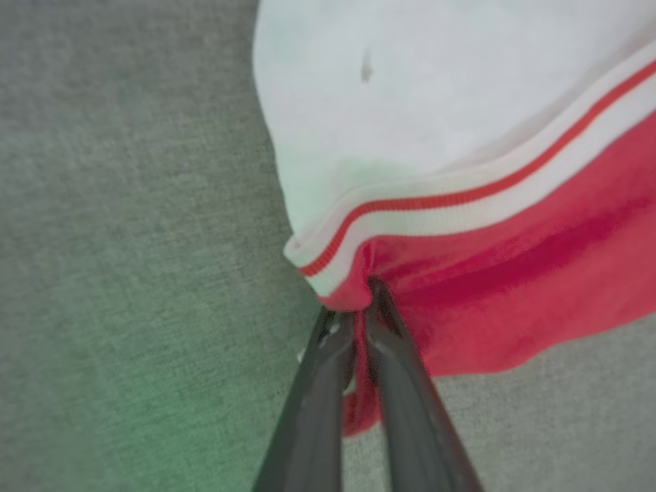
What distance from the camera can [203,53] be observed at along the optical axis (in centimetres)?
8.1

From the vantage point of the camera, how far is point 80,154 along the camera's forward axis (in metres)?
0.084

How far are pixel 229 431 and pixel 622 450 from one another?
166mm

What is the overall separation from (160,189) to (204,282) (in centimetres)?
2.6

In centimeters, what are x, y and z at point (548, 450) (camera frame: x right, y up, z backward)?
(8.7, -8.2, -12.4)

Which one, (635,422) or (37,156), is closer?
(37,156)

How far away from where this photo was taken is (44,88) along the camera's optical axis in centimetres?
8.1

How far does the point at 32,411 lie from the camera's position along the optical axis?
9.4cm

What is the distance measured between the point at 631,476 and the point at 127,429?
210mm

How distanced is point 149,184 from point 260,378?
0.060 metres

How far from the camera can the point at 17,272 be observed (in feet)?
0.287

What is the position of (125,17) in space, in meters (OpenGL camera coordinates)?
(-0.049, 0.055, -0.079)

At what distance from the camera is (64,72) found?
0.080 m

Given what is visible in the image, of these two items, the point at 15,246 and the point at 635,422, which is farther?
the point at 635,422

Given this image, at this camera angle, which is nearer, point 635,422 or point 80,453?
point 80,453

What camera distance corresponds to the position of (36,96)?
8.1 cm

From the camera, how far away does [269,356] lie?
3.83 inches

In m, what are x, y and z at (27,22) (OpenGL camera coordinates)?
(-0.071, 0.053, -0.078)

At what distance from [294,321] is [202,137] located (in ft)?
0.179

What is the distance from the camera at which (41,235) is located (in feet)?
0.283

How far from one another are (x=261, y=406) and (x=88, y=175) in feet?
0.253
